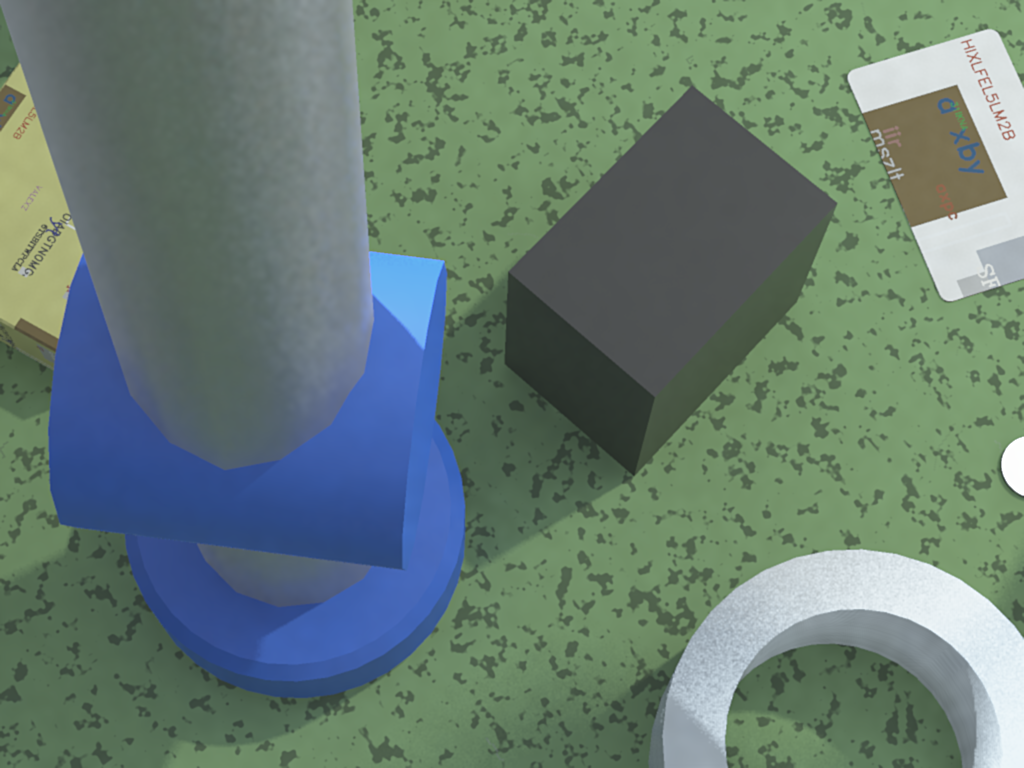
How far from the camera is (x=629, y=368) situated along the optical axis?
56.5cm

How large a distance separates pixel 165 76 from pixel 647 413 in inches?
11.03

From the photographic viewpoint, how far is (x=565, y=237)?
1.895 feet

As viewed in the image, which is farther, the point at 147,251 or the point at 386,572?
the point at 386,572

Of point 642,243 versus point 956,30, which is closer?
point 642,243

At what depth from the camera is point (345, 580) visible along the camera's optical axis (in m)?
0.579

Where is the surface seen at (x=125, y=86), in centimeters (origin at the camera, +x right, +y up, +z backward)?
(-6.0, 4.6, -32.2)

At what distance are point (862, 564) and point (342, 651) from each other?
0.148 metres

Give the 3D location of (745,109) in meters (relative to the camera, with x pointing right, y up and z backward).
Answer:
(0.077, 0.090, -0.678)

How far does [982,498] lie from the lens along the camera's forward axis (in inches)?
25.06

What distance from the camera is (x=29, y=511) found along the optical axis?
0.630 meters

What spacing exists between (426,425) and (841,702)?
0.183 metres

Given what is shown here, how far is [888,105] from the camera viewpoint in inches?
26.70

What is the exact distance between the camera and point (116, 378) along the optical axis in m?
0.461

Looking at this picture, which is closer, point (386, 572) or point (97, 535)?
point (386, 572)

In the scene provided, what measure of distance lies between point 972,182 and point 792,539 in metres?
0.135

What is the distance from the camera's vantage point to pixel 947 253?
2.171 ft
